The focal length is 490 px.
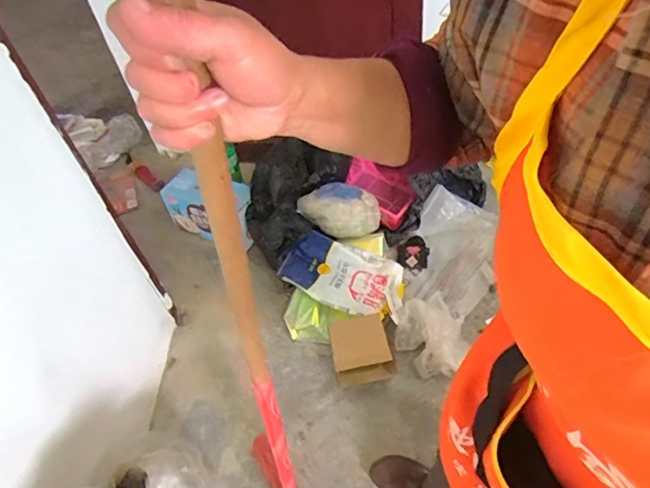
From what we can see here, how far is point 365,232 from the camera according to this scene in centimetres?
154.8

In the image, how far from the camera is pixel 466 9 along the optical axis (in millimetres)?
242

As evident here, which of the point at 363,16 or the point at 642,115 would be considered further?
the point at 363,16

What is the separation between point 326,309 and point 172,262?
0.549 metres

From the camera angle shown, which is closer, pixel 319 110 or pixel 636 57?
pixel 636 57

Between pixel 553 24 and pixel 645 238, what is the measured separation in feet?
0.322

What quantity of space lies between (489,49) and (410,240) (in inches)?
52.66

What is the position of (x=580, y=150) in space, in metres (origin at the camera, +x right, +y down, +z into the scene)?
(0.101, -0.037, 0.193)

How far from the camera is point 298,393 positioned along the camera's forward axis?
4.255ft

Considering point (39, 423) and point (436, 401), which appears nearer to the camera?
point (436, 401)

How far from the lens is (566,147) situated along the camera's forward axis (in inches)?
8.35

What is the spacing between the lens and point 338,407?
1.246 m

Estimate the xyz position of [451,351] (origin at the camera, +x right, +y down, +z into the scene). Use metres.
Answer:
(0.316, 0.268, 1.219)

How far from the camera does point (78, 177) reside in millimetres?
1110

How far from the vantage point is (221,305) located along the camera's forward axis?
1583 millimetres

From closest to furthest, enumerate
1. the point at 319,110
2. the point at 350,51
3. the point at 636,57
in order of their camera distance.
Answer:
the point at 636,57
the point at 319,110
the point at 350,51

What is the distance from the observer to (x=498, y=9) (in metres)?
0.226

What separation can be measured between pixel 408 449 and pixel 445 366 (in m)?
0.215

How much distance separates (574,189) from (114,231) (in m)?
1.199

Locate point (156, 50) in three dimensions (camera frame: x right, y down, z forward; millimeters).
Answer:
(-83, -95, 239)

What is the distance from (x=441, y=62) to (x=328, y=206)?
1.130m

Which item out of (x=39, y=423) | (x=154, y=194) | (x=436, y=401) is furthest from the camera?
(x=154, y=194)

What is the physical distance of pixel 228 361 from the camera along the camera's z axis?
4.636ft
